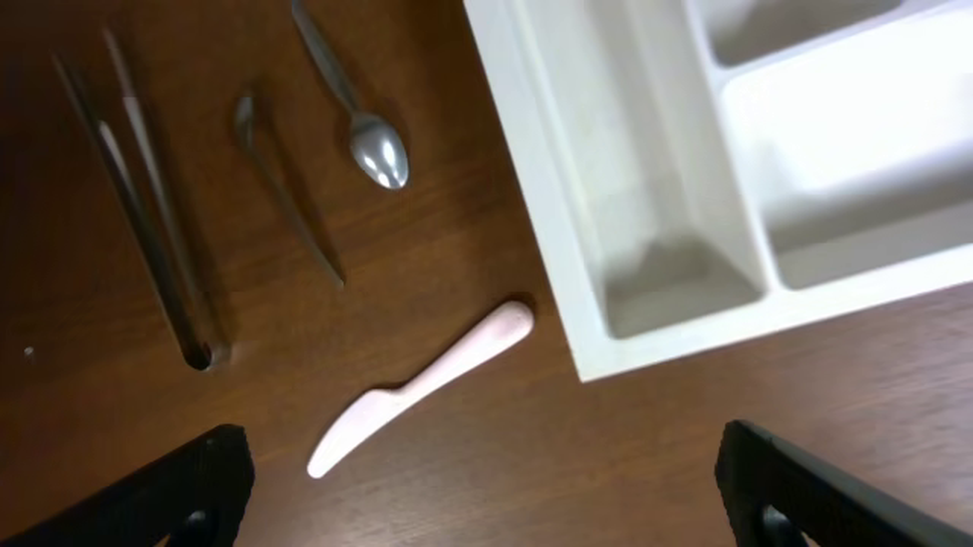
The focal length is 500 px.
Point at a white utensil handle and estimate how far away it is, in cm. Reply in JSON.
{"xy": [505, 327], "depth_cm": 27.8}
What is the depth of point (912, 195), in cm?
24.4
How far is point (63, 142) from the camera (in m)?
0.331
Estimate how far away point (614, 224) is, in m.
0.272
